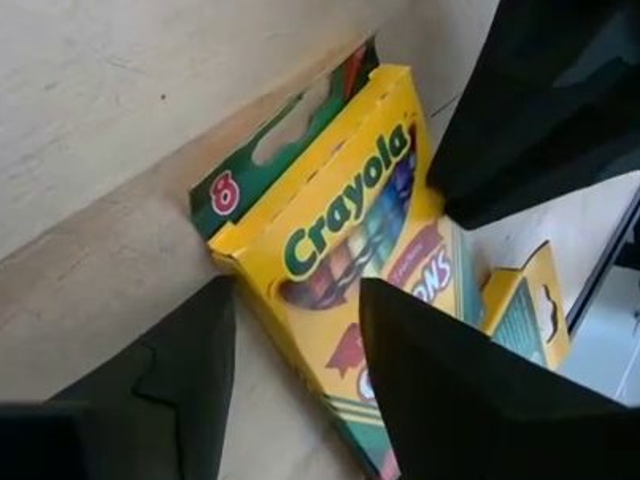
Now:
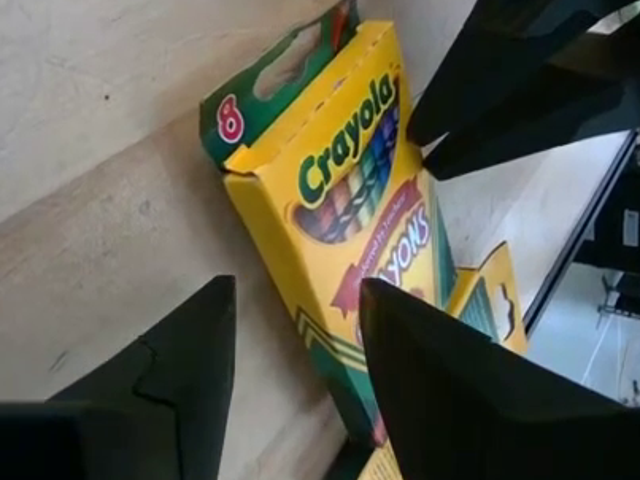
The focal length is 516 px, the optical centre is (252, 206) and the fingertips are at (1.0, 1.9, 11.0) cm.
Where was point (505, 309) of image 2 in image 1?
[548, 310]
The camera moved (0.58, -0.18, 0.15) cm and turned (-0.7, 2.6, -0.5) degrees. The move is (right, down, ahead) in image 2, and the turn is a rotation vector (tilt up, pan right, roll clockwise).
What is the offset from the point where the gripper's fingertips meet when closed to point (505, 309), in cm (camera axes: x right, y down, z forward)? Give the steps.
In image 1: (548, 310)
Lens distortion: small, but the shift is too small to rely on once the turn is undone
Depth by eye ≈ 21.6 cm
Right of the camera = (x − centre x) × depth ÷ focal length = (505 − 252) × 21.6 ÷ 516 = 10.6 cm
Down from the camera = (y − centre y) × depth ÷ focal length = (309 − 206) × 21.6 ÷ 516 = 4.3 cm
From the fingertips = (right, down, depth) − fingertips = (10.6, 4.3, 21.6) − (1.0, 1.9, 11.0) = (9.6, 2.4, 10.6) cm
Between the fingers? no
